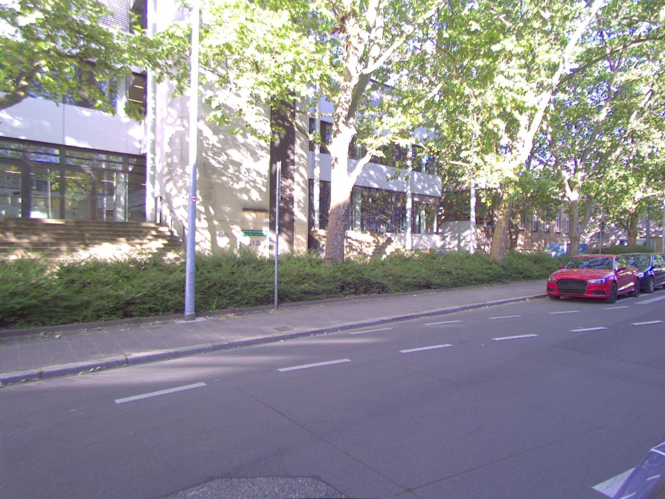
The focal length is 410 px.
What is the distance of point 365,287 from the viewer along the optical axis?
11.7m

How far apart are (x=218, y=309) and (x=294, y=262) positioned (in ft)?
11.1

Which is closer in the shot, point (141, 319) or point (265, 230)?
point (141, 319)

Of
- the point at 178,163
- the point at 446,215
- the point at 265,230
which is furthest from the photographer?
the point at 446,215

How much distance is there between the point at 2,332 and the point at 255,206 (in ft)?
40.3

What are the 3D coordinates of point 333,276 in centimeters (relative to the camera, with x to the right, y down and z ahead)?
(2, 68, 1082)

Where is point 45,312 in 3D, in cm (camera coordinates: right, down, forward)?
(-470, 99, 677)

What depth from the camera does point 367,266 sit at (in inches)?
474

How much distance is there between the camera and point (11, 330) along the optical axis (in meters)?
6.39

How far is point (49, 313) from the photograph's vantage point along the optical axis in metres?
6.82

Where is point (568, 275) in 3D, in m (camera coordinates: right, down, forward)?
(7.16, 0.75, 12.50)

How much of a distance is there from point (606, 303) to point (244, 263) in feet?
32.9

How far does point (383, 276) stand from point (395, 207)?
83.3 ft

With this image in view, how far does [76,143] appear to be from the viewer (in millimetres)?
17865

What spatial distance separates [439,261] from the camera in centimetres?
1531

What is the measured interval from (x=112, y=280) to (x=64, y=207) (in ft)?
41.6

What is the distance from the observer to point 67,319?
23.0ft

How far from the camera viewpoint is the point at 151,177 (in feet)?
53.2

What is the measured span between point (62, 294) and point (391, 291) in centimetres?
802

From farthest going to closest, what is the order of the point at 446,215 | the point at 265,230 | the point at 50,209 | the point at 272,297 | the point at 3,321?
the point at 446,215 > the point at 50,209 > the point at 265,230 > the point at 272,297 > the point at 3,321

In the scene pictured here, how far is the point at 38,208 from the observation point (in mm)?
19836

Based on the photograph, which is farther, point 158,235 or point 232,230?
point 232,230

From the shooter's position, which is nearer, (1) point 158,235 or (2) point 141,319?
(2) point 141,319
